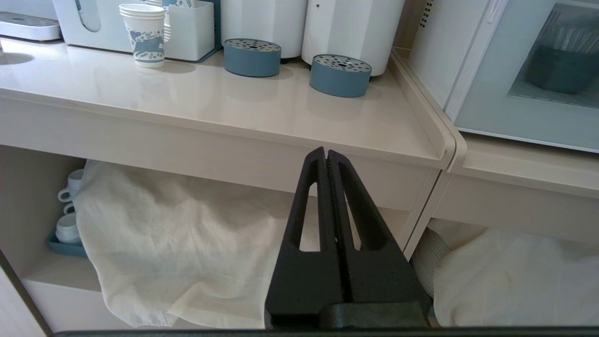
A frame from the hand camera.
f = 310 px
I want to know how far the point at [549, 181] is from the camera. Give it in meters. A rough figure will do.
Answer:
Roughly 0.42 m from the viewpoint.
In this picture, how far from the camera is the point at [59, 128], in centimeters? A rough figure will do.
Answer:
I'd say 46 cm.
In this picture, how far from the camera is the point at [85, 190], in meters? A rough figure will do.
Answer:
Somewhere near 0.74 m.
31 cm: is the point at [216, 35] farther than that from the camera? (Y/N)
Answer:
Y.
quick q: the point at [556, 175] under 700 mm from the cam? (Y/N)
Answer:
Y.
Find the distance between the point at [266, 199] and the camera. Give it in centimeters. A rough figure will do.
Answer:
Somewhere near 71 cm.
